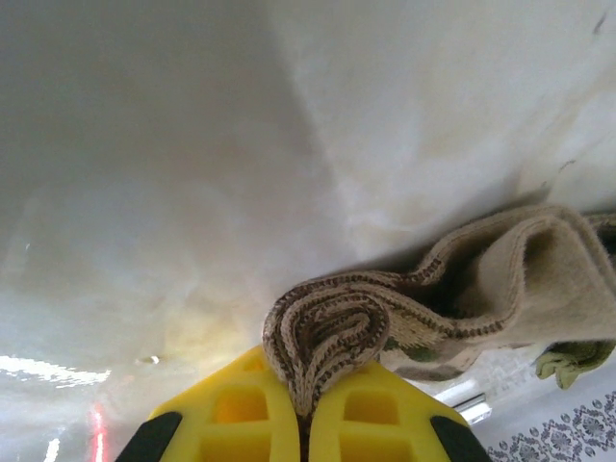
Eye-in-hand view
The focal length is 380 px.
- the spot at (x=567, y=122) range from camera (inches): 2.9
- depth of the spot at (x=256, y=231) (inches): 2.6
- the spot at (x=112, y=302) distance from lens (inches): 2.7
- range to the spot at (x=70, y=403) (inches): 3.7
